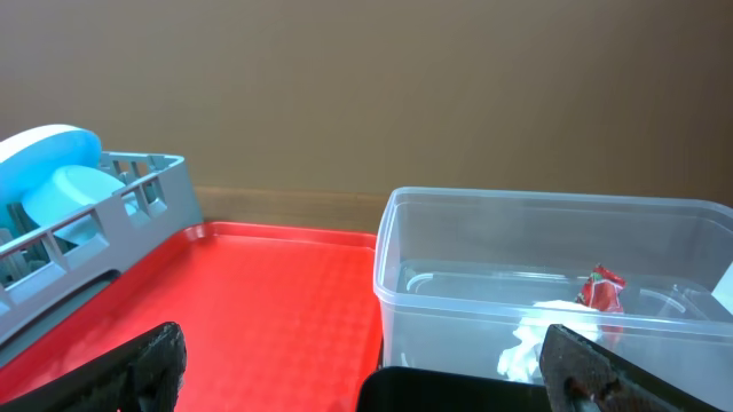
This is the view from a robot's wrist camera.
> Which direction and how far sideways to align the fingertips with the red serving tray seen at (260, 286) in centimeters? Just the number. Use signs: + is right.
-11.6
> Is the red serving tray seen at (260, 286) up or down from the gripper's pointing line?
down
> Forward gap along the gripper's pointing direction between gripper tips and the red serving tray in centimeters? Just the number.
26.5
